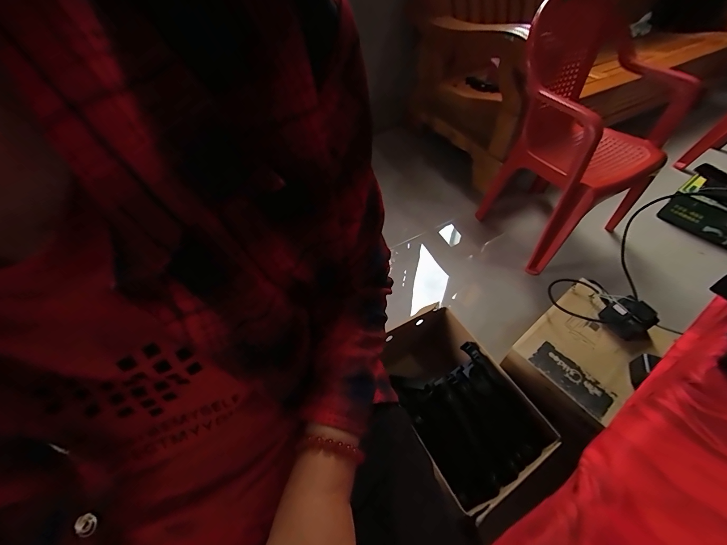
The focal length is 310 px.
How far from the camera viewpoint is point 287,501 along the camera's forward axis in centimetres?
21.5

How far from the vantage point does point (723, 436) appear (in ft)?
1.006

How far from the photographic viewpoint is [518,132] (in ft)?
3.437

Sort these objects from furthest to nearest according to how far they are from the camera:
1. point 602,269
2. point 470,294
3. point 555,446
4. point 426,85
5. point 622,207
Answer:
point 470,294 > point 426,85 > point 622,207 > point 602,269 > point 555,446

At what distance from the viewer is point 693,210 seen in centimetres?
136.1

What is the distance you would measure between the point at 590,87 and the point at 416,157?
1.109 m

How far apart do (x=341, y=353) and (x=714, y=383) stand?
0.414 metres

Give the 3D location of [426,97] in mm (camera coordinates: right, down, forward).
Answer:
(290, -808, 1446)

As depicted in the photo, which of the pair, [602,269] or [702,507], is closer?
[702,507]

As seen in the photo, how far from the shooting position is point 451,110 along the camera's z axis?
137.4 centimetres

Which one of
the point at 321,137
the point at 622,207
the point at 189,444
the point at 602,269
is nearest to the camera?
the point at 321,137

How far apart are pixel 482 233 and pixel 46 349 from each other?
1.299 metres

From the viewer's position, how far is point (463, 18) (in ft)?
3.914

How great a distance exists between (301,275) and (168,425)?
0.441 feet

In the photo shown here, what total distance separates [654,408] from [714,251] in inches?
62.79

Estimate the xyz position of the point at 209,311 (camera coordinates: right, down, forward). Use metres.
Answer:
(-0.087, 0.022, 0.177)

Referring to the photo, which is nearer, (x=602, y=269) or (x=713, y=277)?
(x=602, y=269)

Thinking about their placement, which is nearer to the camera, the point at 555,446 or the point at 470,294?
the point at 555,446

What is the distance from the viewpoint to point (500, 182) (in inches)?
48.28

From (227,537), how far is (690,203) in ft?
6.379

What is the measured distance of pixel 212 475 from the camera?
24.7 cm

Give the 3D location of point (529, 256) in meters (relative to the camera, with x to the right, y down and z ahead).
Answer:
(0.621, -0.061, 1.172)

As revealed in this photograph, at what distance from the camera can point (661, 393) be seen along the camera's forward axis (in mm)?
342
